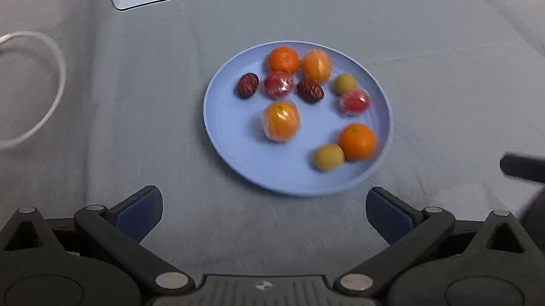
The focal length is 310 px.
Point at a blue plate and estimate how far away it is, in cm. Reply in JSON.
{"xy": [281, 167], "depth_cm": 30.4}
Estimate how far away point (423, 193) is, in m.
0.292
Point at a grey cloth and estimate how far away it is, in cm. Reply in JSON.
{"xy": [485, 68], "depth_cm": 40.5}
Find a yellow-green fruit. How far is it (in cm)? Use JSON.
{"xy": [328, 158], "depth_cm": 29.6}
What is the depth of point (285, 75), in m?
0.350
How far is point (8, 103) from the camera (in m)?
0.181
